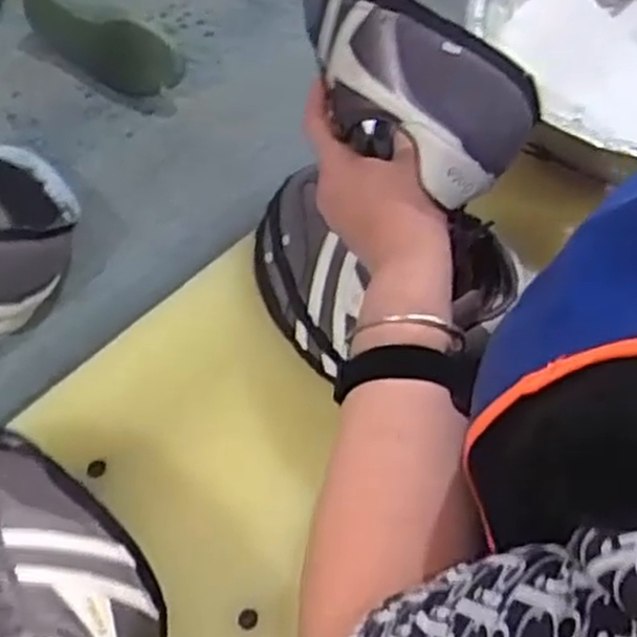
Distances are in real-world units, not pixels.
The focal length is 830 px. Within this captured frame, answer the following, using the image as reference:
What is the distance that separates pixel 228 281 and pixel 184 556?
0.219 metres

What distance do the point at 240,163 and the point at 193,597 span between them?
430 millimetres

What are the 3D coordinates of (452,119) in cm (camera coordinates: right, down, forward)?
(7.7, -11.4, 47.2)

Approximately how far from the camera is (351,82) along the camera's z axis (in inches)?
19.39

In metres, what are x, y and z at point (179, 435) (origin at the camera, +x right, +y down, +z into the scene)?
(-0.099, 0.082, 0.602)

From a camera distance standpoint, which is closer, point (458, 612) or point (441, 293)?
point (458, 612)

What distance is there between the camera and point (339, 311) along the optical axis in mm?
573

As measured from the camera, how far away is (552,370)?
273mm

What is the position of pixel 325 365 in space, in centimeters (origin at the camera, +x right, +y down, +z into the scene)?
(0.5, 3.3, 59.4)

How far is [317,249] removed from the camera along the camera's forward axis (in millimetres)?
607

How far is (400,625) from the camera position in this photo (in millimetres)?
292

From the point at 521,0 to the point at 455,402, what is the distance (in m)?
0.483

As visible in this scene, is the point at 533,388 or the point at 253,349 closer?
the point at 533,388

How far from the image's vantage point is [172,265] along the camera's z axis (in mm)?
771

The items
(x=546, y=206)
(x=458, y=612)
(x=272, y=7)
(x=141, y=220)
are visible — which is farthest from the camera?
(x=272, y=7)

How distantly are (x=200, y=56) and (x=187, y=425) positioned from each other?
50.9 centimetres

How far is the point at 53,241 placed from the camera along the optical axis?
2.333 ft

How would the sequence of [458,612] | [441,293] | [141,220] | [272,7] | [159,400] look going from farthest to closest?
[272,7] > [141,220] > [159,400] > [441,293] > [458,612]

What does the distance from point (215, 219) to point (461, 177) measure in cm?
36.1

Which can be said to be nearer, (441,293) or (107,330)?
(441,293)

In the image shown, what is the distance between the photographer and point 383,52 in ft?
1.564

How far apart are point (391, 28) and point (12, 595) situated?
358mm

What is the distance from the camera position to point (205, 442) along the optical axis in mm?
597
